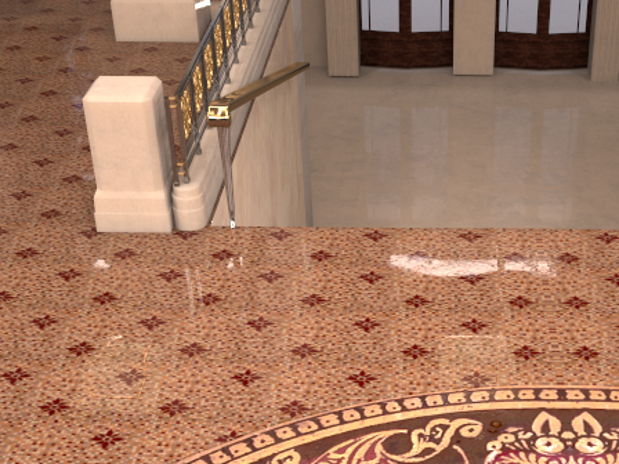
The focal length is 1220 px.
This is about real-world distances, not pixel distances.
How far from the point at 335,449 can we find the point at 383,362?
776 millimetres

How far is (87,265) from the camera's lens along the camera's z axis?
7232mm

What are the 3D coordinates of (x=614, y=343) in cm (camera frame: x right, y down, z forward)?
(157, 55, 620)

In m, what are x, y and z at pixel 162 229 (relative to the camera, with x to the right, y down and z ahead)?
(-0.88, 0.00, 7.59)

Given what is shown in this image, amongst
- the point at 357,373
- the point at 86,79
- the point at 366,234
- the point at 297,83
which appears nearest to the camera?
the point at 357,373

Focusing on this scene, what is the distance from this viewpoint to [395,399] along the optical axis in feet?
19.1

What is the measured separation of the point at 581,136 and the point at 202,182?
10421 mm

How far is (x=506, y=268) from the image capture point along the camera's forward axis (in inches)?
276

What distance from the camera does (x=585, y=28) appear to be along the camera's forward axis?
19241 millimetres

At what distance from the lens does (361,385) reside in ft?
19.5

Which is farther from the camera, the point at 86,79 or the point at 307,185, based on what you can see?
the point at 307,185

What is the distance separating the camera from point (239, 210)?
8.81m

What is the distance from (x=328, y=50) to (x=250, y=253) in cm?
1232

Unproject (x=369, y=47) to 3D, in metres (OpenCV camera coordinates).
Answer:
(0.95, -2.78, 19.69)

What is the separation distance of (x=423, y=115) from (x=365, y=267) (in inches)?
437

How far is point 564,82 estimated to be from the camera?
62.5 ft

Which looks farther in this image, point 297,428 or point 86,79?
point 86,79

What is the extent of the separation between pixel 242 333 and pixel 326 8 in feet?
43.1

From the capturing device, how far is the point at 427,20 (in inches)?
763

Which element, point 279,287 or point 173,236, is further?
point 173,236

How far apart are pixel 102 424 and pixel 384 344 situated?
1.49 meters

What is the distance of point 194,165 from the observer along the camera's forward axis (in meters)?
7.86

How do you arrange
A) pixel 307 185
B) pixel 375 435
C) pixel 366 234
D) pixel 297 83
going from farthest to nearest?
pixel 307 185, pixel 297 83, pixel 366 234, pixel 375 435
